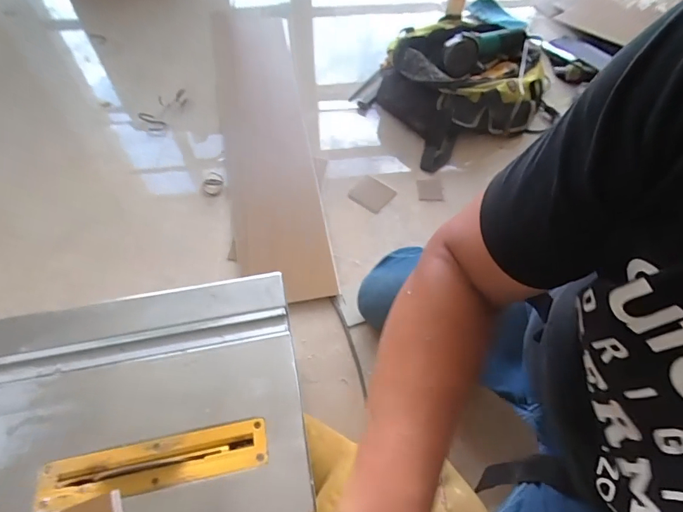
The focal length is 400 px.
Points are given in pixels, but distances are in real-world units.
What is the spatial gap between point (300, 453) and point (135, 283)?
2.046 feet

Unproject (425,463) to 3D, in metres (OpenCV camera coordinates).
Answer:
(0.058, 0.143, 0.275)

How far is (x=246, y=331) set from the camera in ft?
1.723

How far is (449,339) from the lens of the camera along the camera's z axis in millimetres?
316

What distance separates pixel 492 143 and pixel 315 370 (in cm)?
82.8

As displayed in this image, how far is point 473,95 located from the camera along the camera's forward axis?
3.549 feet

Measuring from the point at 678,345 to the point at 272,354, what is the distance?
16.05 inches

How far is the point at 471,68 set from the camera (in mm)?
1213

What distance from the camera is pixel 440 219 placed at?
3.262ft

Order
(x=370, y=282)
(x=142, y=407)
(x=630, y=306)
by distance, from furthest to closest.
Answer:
(x=370, y=282)
(x=142, y=407)
(x=630, y=306)

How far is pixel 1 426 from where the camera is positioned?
0.458 m

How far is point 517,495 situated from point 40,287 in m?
0.960

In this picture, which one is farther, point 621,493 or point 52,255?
point 52,255

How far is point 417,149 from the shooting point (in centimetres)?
118.7

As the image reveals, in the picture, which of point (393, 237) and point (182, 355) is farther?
point (393, 237)

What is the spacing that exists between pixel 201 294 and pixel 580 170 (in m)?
0.470

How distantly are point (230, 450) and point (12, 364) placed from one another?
29.9 centimetres

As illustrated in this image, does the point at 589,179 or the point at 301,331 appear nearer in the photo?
the point at 589,179

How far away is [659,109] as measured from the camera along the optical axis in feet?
0.635

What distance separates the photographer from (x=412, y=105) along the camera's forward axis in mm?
1103

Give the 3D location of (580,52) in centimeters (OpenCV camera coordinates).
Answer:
(85.3, -72.6, 142.3)

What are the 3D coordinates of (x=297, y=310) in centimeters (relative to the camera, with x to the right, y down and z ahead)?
(-9.3, 11.6, 84.7)

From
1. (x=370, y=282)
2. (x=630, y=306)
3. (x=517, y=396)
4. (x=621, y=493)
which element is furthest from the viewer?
(x=370, y=282)
